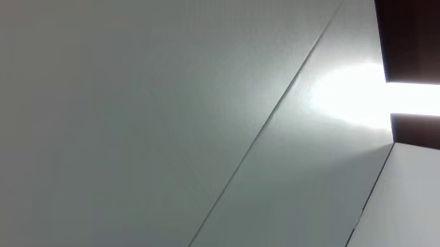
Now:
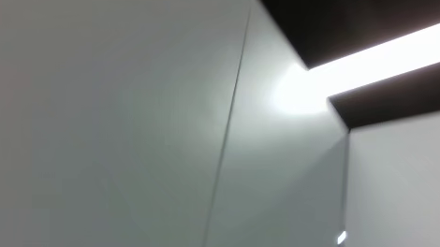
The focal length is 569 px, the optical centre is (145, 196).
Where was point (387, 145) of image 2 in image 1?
[429, 169]
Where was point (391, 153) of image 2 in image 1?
[431, 179]
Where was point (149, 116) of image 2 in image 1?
[226, 29]
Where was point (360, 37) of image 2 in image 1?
[423, 68]
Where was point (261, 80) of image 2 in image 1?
[342, 49]
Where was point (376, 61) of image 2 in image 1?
[431, 95]
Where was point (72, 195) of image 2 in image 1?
[120, 72]
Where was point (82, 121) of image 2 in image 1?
out of view
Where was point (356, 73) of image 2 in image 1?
[406, 99]
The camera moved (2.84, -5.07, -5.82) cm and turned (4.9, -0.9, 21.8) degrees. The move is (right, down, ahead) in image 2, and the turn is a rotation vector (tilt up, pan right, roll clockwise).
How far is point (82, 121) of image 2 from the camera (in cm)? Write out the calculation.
In image 1: out of view, so can't triangulate
Depth by eye ≈ 59.2 cm
